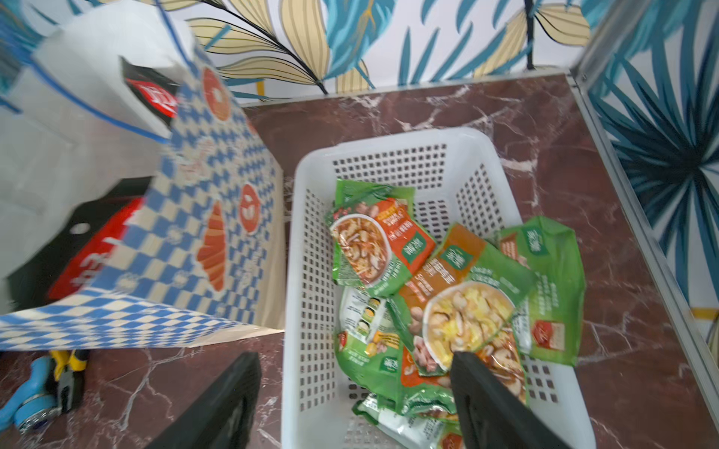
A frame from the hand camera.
Prompt: From the viewpoint of this shot, is the basket at (x=296, y=272) under 0.19 metres away?
Response: no

Prompt: Which is more close to camera, the bag at (x=202, y=233) or the surface at (x=161, y=350)? Tell me briefly.
Response: Looks like the bag at (x=202, y=233).

Prompt: If I drew a straight line from the basket at (x=296, y=272) to the bag at (x=202, y=233), how long would it be? Tell me briefly.
Response: 0.116 metres or so.

Prompt: Between the surface at (x=416, y=392) and the surface at (x=366, y=379), which is nearer the lens? Tell me briefly.
Response: Pretty sure it's the surface at (x=416, y=392).

